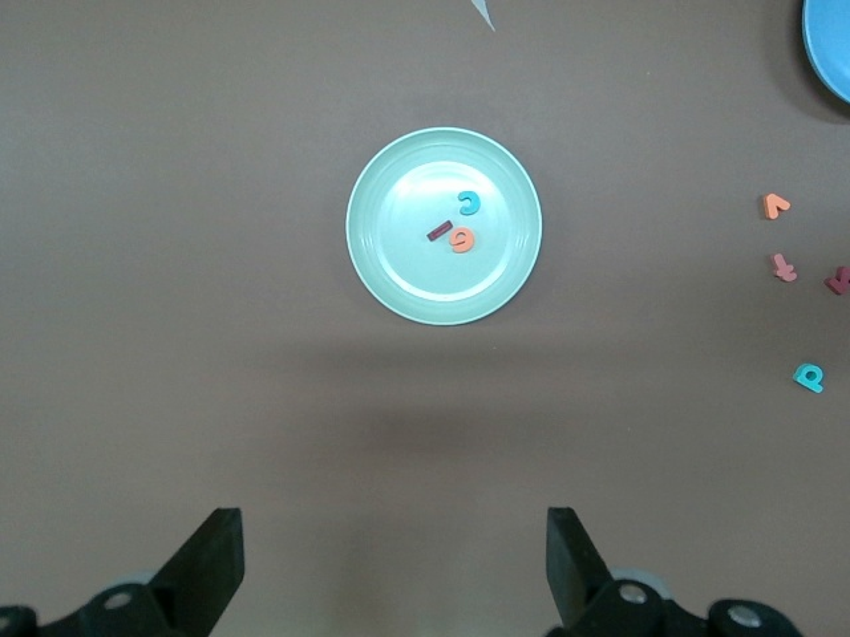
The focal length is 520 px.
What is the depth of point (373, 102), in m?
0.523
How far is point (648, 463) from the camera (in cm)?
58.1
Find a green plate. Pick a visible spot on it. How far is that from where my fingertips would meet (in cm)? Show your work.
Where the fingertips would meet: at (396, 518), depth ≈ 16.4 cm
Green plate: at (432, 284), depth ≈ 54.7 cm
Forward = object depth - fingertip depth = 54.7 - 16.4 = 38.3 cm
Right of the fingertips ≈ 1.4 cm
Down from the fingertips ≈ -10.4 cm
Straight-line distance = √(forward² + right² + down²) = √(38.3² + 1.4² + (-10.4)²) = 39.7 cm
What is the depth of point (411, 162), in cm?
52.3
